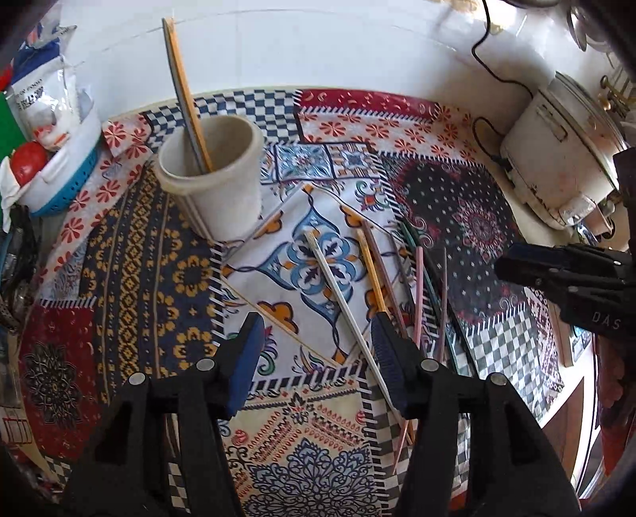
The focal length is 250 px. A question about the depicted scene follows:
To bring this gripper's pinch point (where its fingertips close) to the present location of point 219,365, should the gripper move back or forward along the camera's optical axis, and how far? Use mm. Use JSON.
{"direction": "back", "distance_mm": 56}

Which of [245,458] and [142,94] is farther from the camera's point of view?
[142,94]

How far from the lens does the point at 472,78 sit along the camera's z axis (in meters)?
0.286

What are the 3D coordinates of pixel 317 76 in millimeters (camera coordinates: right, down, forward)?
(-2, -269, 294)

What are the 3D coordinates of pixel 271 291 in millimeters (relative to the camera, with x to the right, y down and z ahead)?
(-43, 32, 219)

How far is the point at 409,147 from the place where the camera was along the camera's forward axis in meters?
0.342

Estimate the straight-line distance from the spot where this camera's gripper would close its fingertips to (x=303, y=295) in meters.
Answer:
0.092

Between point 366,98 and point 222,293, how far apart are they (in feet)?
1.141

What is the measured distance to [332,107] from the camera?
1.115 ft

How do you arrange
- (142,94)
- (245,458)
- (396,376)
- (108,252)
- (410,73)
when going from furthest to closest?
1. (410,73)
2. (142,94)
3. (108,252)
4. (245,458)
5. (396,376)

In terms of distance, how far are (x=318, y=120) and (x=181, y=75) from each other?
0.230 meters

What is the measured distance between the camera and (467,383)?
0.214 ft

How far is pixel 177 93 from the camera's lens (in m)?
0.151

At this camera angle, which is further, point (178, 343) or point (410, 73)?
point (410, 73)

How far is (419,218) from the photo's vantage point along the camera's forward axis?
28.1cm

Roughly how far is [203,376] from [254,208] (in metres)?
0.183

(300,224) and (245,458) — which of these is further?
(300,224)

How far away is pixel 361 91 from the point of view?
31.1 centimetres

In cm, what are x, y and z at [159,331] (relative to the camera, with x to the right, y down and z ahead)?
(-14.7, 7.0, 18.4)

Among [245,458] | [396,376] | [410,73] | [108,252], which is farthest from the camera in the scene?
[410,73]

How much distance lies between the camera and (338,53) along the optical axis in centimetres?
26.0

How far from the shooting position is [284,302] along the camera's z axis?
0.216 meters

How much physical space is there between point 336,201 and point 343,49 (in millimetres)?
234

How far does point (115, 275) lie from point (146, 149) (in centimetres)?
18.6

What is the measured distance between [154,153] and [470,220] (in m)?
0.462

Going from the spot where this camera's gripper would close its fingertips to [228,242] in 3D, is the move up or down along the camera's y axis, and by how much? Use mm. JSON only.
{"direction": "up", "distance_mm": 48}

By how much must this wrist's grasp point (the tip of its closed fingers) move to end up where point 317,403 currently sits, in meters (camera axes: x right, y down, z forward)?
(0.000, 0.091, 0.052)
